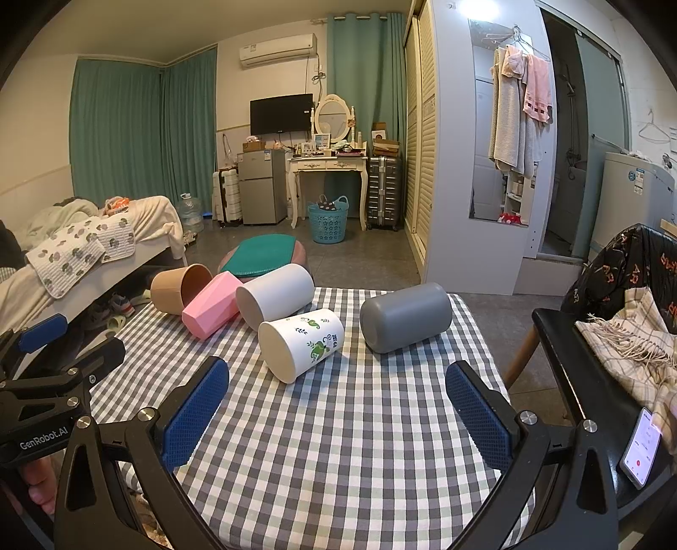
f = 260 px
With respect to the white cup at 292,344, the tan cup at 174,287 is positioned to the left in the frame.
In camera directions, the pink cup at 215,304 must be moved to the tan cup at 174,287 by 0.07 meters to the left, 0.02 meters up and 0.00 meters back.
